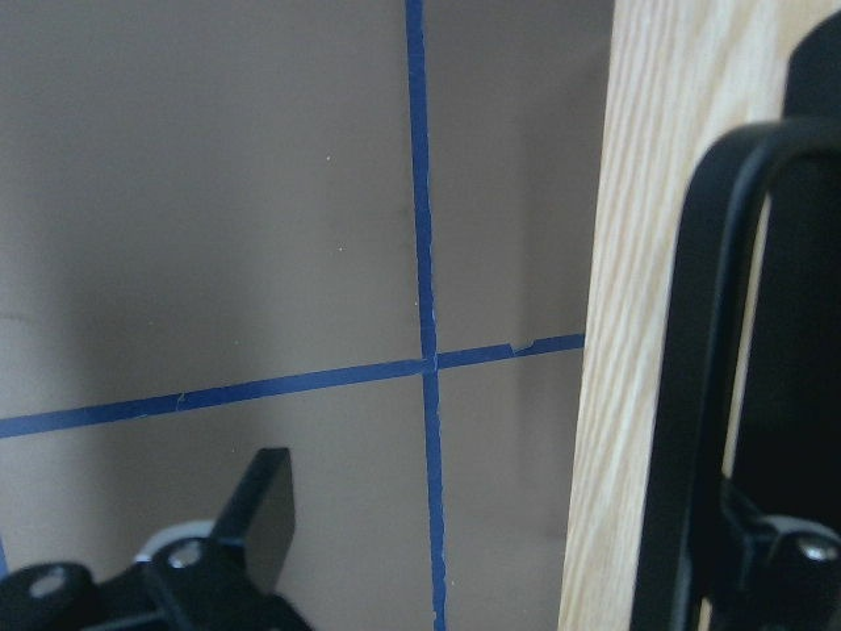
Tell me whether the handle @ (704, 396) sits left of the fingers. No.
